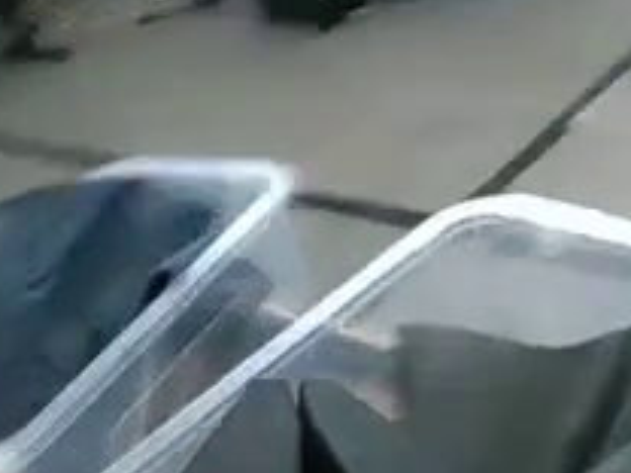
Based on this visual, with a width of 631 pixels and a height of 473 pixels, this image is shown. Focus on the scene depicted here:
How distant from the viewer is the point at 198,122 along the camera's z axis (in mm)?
3533

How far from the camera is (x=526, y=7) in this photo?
3411mm

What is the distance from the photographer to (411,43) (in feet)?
11.47

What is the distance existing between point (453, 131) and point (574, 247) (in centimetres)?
243.0

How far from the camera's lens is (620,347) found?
0.43 m

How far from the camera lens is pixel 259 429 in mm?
90

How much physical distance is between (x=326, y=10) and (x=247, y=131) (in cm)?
75.1

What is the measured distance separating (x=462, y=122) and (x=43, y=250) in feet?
7.78

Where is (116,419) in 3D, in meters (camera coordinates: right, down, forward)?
(-0.098, 0.090, 0.476)

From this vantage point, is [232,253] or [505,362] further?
[232,253]

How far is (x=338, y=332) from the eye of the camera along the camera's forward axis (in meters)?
0.44

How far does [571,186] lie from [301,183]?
792mm

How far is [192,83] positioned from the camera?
12.743ft

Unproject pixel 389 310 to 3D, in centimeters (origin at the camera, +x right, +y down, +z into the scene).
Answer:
(3.3, 3.4, 46.0)

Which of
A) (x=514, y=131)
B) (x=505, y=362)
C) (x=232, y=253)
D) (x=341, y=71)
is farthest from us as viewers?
(x=341, y=71)

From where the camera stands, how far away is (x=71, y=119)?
13.206 ft

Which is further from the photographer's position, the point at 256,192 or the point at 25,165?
the point at 25,165

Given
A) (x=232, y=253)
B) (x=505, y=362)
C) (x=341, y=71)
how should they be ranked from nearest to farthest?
(x=505, y=362) → (x=232, y=253) → (x=341, y=71)

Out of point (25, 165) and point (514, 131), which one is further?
point (25, 165)

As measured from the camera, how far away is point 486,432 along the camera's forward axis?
419 millimetres

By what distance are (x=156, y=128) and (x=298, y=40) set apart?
68.8 cm

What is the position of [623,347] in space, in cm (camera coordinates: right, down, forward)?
(12.9, 4.7, 43.1)

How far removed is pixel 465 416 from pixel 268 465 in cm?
34.7
